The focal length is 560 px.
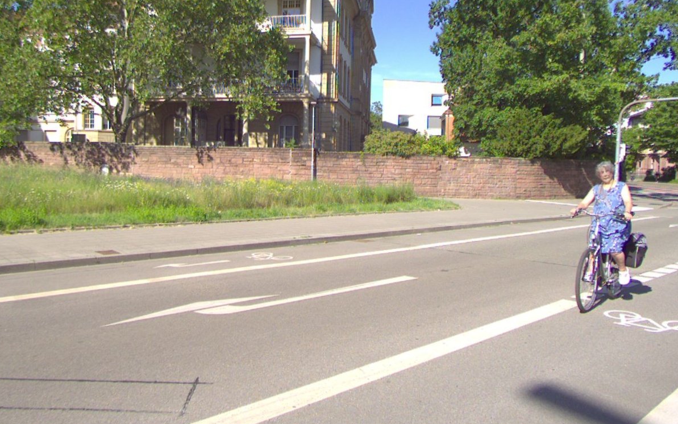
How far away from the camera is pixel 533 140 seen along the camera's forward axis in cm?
3343

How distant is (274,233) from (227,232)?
106 centimetres

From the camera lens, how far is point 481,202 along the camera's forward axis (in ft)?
88.6

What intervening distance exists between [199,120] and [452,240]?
31.4 metres

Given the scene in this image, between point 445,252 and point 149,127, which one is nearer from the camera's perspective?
point 445,252

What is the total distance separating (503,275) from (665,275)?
8.62 feet

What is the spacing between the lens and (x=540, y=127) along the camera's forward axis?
109 feet

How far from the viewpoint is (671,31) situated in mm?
33087

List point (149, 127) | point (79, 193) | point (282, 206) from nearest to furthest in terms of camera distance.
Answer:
point (79, 193) < point (282, 206) < point (149, 127)

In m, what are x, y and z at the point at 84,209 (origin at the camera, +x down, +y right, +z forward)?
(-0.04, -6.30, 13.30)

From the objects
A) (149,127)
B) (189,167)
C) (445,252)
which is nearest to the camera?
(445,252)

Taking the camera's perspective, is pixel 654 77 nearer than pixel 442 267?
No

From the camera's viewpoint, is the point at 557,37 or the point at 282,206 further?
the point at 557,37

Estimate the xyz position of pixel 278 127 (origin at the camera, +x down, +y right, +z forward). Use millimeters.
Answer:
(-6262, -4656, 42956)

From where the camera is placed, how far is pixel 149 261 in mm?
9187

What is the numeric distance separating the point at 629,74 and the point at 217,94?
1028 inches

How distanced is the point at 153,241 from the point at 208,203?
18.5 feet

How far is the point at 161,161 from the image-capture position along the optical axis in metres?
30.6

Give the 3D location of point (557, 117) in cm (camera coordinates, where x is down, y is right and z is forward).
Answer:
(-511, 1201, 3326)

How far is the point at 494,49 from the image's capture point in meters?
33.8

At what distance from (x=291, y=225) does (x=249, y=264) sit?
496cm

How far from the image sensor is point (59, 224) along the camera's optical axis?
442 inches

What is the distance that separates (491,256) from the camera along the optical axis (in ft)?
36.9
